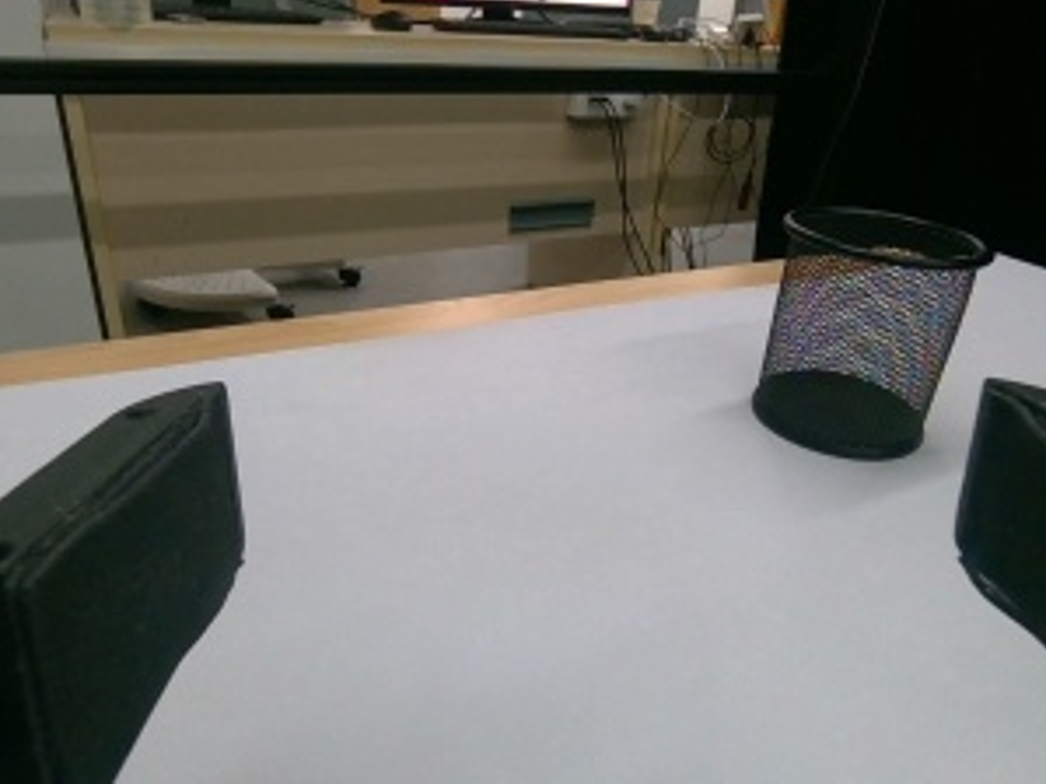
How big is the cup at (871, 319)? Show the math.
Actual size ≈ 12.6 cm
Opposite edges: (844, 457), (893, 213)
Size in pixels = √((893 − 844)² + (457 − 213)²) = 249 px
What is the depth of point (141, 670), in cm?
7.0
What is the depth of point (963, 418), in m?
0.397
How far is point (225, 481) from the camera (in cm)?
8.7
